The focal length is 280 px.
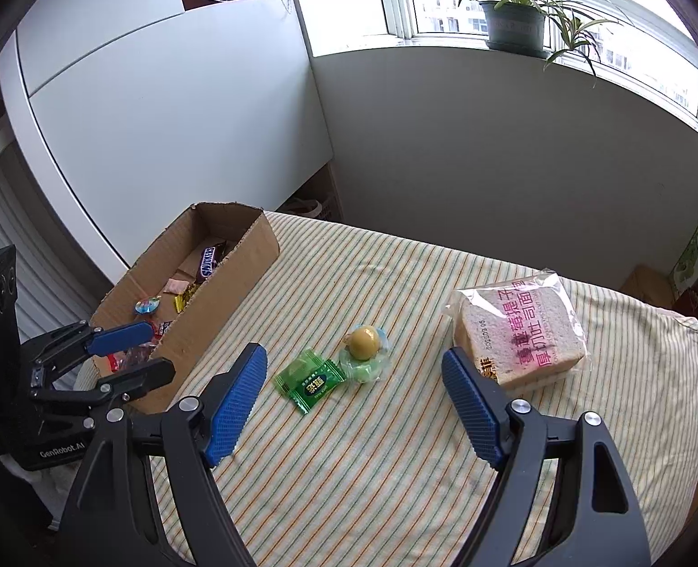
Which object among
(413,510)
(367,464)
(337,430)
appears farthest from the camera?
(337,430)

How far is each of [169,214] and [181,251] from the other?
11.4cm

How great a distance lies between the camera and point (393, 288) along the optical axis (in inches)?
10.76

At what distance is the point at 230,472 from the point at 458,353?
8.24 inches

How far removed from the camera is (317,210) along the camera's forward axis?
2.643ft

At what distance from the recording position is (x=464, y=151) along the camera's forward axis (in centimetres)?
56.3

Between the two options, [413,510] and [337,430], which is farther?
[337,430]

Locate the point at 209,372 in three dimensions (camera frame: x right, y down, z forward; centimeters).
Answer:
(-14.0, 9.1, 24.7)

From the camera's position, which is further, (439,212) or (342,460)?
(439,212)

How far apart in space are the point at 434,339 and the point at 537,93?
54.3 centimetres

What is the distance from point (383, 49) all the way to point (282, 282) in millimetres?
562

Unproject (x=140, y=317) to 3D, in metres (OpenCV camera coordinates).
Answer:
(-0.290, 0.049, 0.308)

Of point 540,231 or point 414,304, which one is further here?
point 540,231

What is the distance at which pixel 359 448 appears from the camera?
0.609 ft

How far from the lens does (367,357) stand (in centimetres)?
22.6

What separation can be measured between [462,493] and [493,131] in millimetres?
638

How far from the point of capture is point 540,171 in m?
0.490

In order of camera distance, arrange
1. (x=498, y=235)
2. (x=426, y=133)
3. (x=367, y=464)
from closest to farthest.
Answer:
(x=367, y=464) → (x=426, y=133) → (x=498, y=235)

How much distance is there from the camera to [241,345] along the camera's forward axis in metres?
0.264

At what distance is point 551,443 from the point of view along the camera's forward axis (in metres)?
0.055

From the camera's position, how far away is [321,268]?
30.7 cm

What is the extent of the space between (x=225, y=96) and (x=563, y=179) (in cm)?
74.8

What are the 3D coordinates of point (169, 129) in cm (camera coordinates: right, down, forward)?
(-30.8, -25.9, 34.9)
